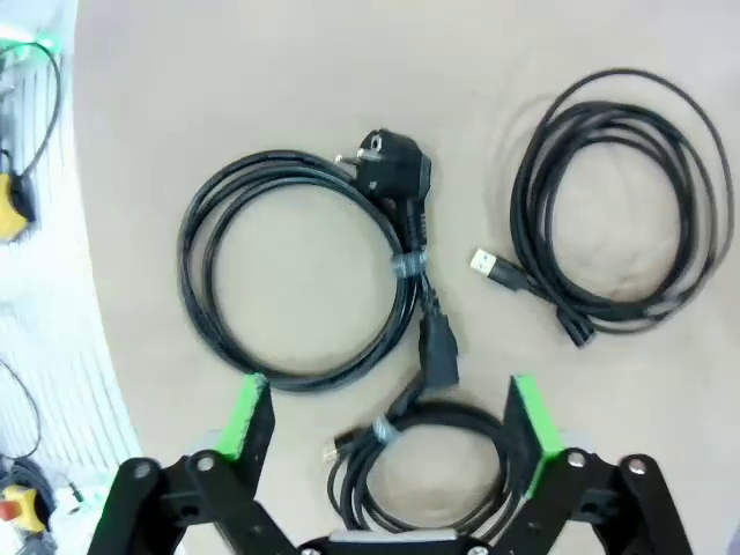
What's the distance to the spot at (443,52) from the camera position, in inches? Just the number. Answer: 9.0
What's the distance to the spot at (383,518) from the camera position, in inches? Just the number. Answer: 11.0
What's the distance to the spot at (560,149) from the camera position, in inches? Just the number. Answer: 8.8
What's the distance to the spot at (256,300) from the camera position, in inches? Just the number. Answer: 10.7
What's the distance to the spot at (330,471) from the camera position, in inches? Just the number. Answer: 11.4
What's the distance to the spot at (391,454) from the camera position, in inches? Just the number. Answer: 11.1
